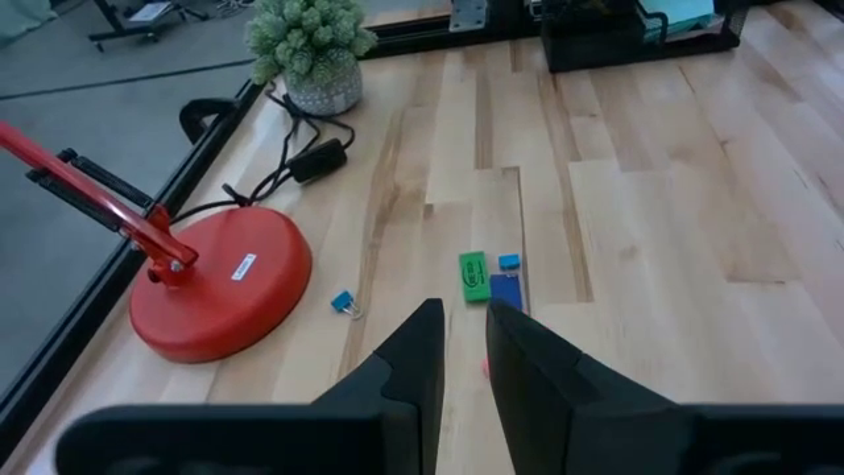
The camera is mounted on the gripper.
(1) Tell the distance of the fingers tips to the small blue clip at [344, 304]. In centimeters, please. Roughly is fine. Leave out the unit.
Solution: 23
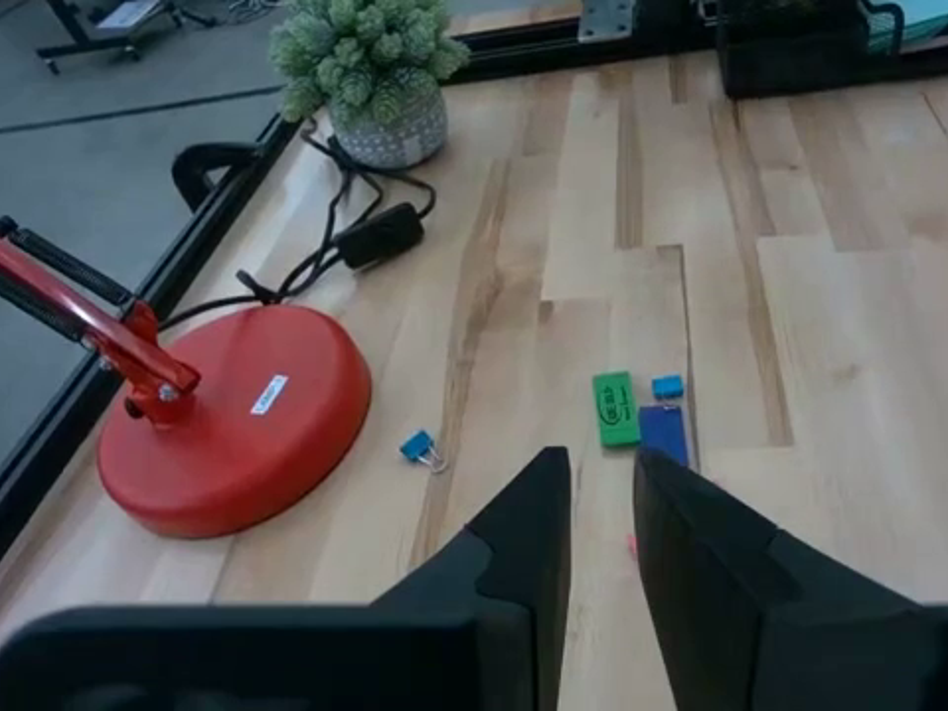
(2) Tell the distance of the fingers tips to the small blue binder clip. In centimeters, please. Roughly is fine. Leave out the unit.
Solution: 23
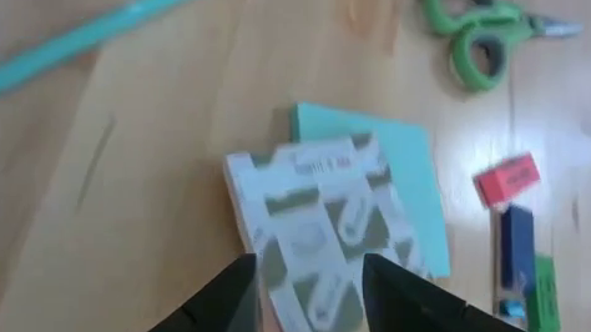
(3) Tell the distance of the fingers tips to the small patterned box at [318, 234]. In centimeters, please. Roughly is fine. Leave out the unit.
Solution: 5
